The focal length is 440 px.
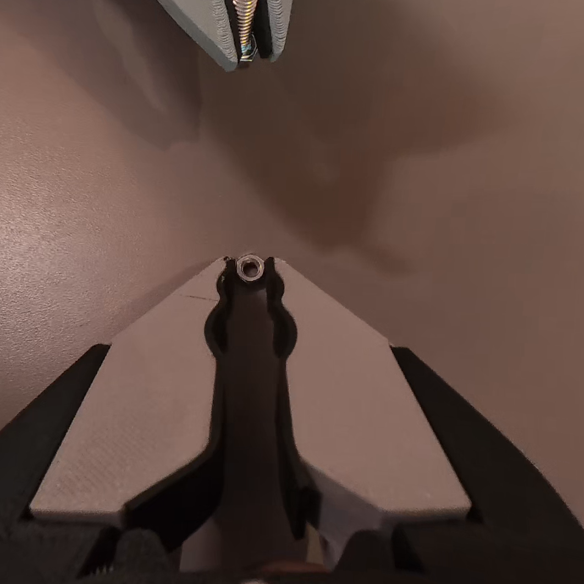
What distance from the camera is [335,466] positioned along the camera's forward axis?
0.070 m

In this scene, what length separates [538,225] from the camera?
175 mm

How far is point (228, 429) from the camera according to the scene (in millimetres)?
140

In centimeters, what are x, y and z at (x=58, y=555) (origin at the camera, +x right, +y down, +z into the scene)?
(-3.1, 3.5, 5.4)

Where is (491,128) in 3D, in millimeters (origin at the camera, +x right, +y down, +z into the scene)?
(77, -63, 185)

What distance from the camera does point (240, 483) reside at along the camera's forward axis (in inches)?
5.35

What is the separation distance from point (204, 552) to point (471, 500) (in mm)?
95

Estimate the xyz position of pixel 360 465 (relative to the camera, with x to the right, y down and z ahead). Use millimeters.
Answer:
(10, 28, 71)

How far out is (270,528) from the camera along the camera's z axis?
134mm

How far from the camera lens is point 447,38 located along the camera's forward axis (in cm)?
19.4

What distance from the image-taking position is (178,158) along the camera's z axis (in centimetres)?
16.4

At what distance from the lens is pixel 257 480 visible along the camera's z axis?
137 mm

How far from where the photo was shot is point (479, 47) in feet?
0.640

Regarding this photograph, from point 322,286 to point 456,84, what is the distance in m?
0.103
